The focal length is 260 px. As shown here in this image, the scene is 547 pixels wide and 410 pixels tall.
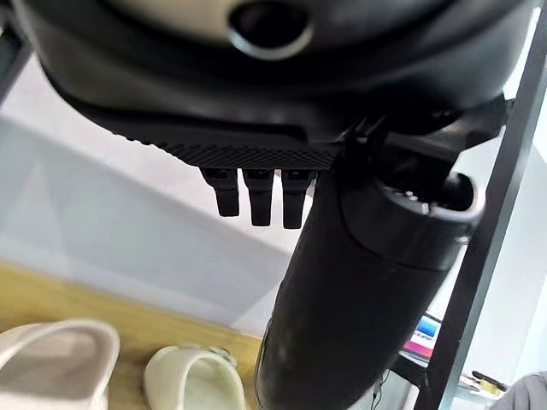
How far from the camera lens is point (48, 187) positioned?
13.67 inches

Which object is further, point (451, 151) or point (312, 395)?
point (312, 395)

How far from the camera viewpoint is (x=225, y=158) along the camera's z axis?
0.268 feet

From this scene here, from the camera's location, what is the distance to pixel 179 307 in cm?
42.8

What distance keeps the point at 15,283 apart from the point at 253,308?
33.9 cm

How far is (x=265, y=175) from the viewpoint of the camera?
115mm

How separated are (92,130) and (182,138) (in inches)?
15.56

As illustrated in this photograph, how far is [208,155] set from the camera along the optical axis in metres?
0.082

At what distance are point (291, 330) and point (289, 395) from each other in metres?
0.028

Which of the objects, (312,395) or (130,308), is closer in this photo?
(312,395)

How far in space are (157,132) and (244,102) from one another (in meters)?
0.024

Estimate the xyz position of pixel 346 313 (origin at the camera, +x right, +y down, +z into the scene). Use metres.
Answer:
(0.016, 0.027, 0.070)

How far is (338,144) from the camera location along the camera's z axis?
6.5 centimetres

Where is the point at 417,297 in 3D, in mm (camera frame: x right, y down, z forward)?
(32, 21, 64)

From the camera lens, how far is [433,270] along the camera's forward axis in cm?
6.1

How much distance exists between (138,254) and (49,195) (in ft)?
0.444

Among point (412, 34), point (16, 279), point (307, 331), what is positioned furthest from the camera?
point (16, 279)

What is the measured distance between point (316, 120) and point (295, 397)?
9.0 centimetres

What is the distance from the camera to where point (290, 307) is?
0.082m

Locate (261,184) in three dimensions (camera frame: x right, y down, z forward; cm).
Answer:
(-1.2, -1.5, 12.7)

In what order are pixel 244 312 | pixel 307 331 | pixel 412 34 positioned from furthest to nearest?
1. pixel 244 312
2. pixel 307 331
3. pixel 412 34

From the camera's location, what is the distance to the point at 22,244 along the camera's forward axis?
332mm

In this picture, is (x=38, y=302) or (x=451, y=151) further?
(x=38, y=302)
